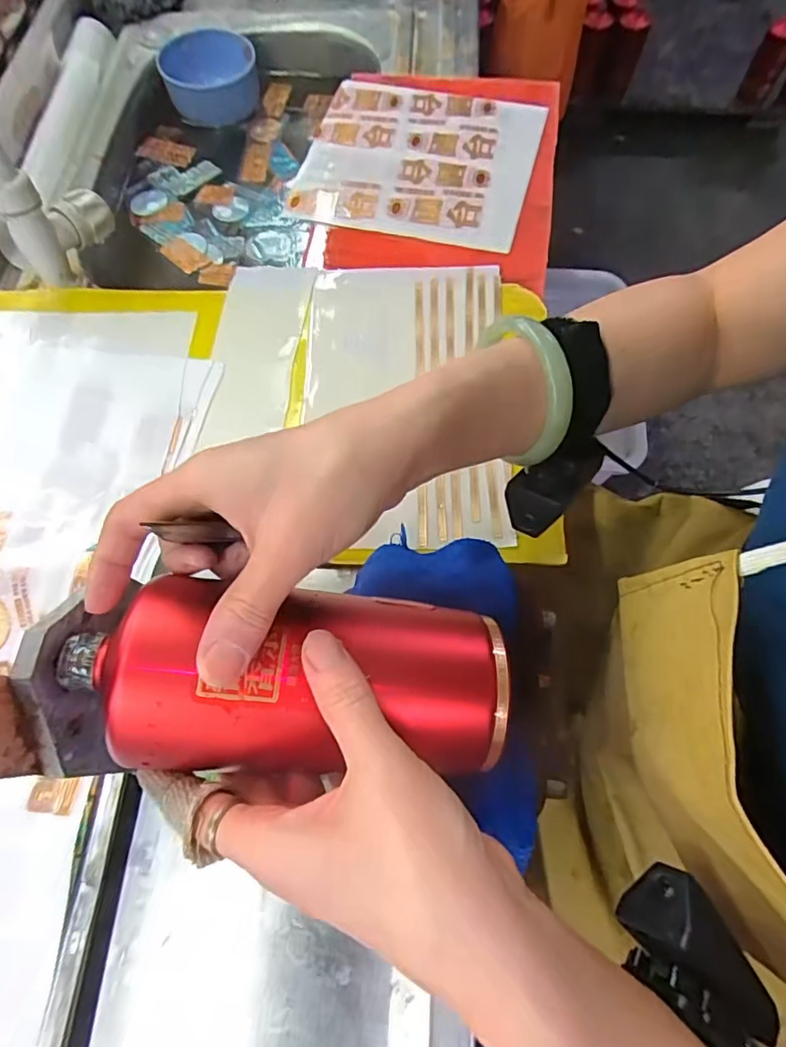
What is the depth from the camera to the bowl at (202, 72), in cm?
62.8
